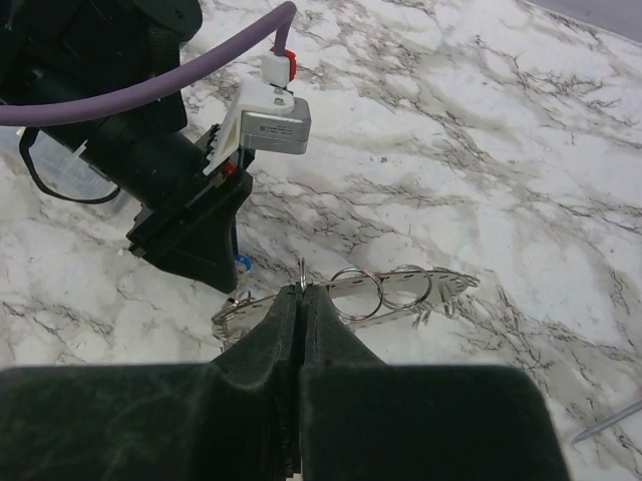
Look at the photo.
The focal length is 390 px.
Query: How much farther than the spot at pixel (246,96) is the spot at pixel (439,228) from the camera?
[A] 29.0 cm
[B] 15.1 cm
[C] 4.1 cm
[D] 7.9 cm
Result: B
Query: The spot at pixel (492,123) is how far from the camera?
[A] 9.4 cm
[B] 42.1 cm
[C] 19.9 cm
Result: B
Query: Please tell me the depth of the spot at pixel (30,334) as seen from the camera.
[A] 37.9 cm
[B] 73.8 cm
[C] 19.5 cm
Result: A
